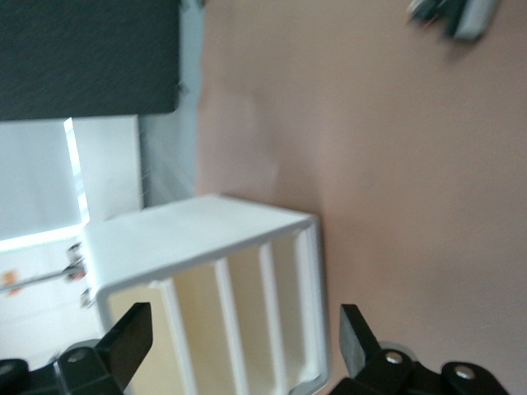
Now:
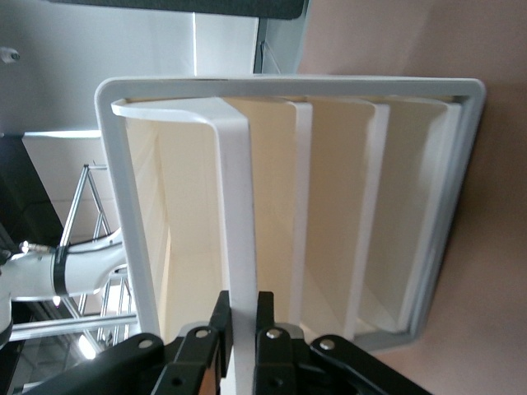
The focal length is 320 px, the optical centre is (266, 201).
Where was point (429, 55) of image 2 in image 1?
[284, 193]
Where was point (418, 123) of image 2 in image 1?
[288, 242]
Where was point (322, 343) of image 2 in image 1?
on the gripper
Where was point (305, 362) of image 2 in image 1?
on the gripper
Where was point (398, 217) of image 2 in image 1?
[294, 299]
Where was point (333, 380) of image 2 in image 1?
on the gripper
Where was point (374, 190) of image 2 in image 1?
[273, 292]
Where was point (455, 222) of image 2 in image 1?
[326, 294]
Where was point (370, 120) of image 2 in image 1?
[260, 253]
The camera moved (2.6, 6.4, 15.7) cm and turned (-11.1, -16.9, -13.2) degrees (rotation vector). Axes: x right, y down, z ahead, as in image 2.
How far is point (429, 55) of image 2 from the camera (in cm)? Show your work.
In image 1: (284, 193)
Lens distortion: small
With the camera's turn undone = (284, 193) rotated by (11.1, 16.9, 13.2) degrees = (393, 144)
Shift in y = 144 - 55 = 89 px
Pixels from centre = 144 - 201 = -57 px
Depth = (focal length · move down - pixels from centre · move ahead) / shift = (320 · 6.4 - (-57) · 15.7) / 89 = (2048 - (-894.9)) / 89 = 2942.9 / 89 = 33.1 cm
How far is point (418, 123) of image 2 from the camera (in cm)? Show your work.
In image 1: (288, 242)
Lens distortion: small
With the camera's turn undone = (288, 242) rotated by (11.1, 16.9, 13.2) degrees = (383, 196)
Shift in y = 196 - 123 = 73 px
Pixels from centre = 196 - 201 = -5 px
Depth = (focal length · move down - pixels from centre · move ahead) / shift = (320 · 6.4 - (-5) · 15.7) / 73 = (2048 - (-78.5)) / 73 = 2126.5 / 73 = 29.1 cm
